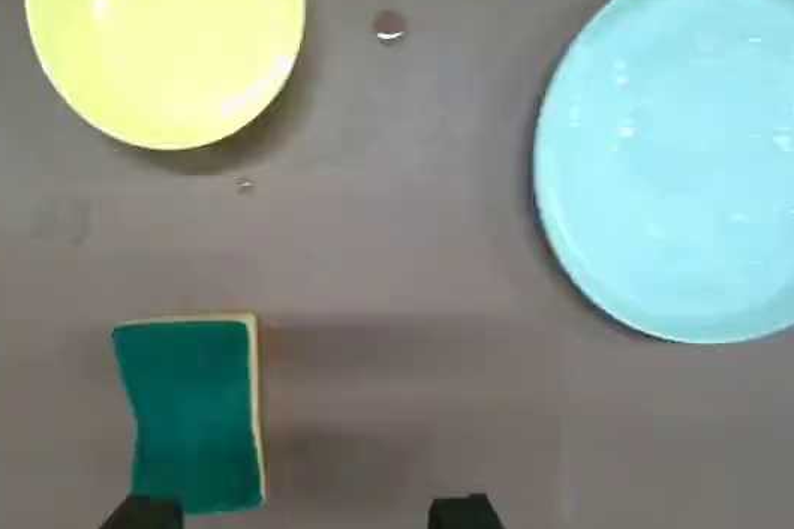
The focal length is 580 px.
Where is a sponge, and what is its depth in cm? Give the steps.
Location: (189, 367)
Opposite edges: (184, 317), (194, 513)
Apparent size = √((194 - 184)² + (513 - 317)²) = 196 px
Real size ≈ 10.0 cm
Distance = focal length × real size / apparent size = 580 × 10.0 / 196 = 29.6 cm
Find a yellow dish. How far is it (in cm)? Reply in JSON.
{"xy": [170, 53], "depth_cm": 28.4}
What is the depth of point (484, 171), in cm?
29.6
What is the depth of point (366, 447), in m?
0.322
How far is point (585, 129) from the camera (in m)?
0.287
